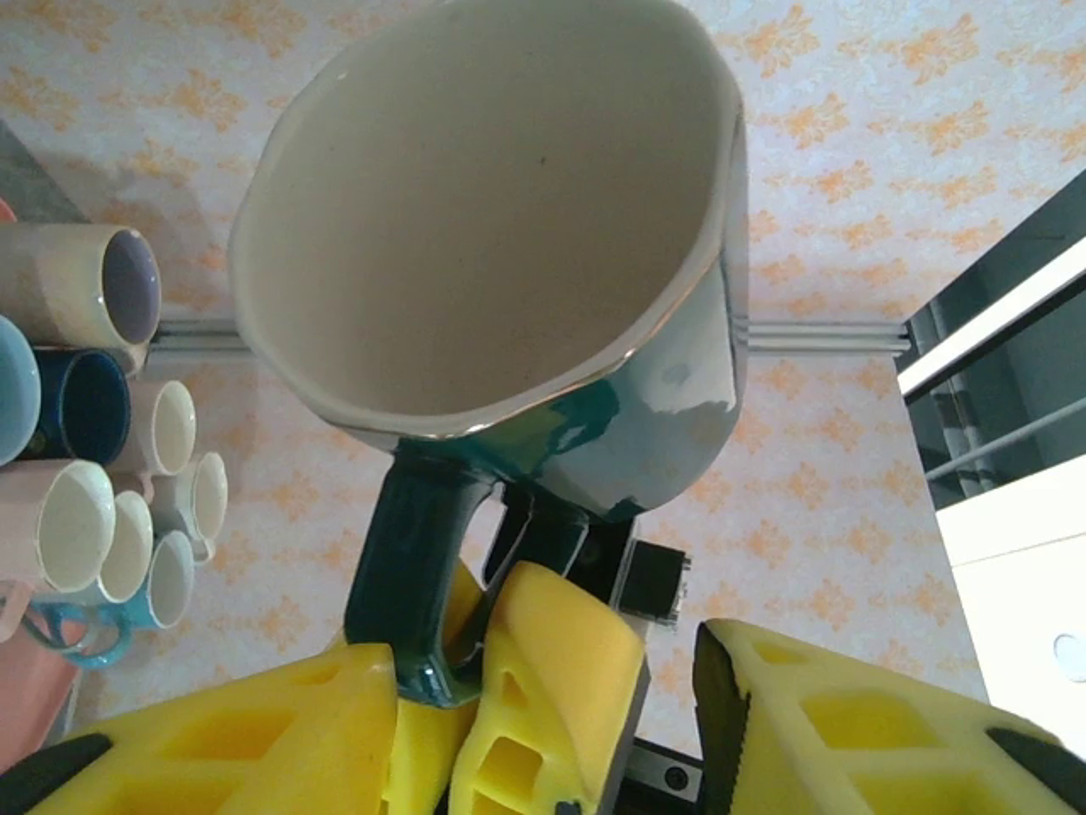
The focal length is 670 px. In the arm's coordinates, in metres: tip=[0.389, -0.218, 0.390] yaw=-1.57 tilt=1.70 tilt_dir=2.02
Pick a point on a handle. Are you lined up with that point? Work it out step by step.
Handle: at (416, 562)
Going straight down, the gripper lands at: (427, 663)
Error right in the image ≈ -0.006 m
Error up in the image ≈ -0.013 m (as if seen from straight overhead; perspective puts the point's pixel above the landing spot)
Image right, in the arm's axes = (cos(yaw), sin(yaw)) = (cos(-1.57), sin(-1.57)) = (0.001, -1.000)
Image up, in the arm's axes = (-sin(yaw), cos(yaw)) = (1.000, 0.001)
Move = error right * image right + error up * image up = -0.006 * (0.001, -1.000) + (-0.013) * (1.000, 0.001) = (-0.013, 0.006) m
Target = tip + move = (0.389, -0.218) + (-0.013, 0.006) = (0.376, -0.212) m
Length of the move = sqrt((-0.013)^2 + 0.006^2) = 0.014 m
Lined up (within 0.02 m)? 0.014 < 0.02, so yes
